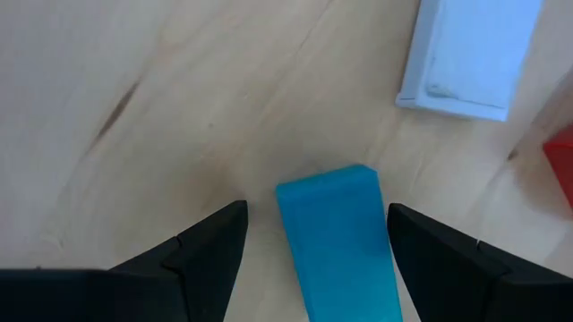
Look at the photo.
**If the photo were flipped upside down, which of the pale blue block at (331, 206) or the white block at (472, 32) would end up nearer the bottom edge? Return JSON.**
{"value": "the white block"}

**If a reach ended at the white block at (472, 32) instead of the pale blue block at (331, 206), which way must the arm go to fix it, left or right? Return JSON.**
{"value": "left"}

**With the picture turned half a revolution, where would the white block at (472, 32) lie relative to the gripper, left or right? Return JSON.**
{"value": "left"}

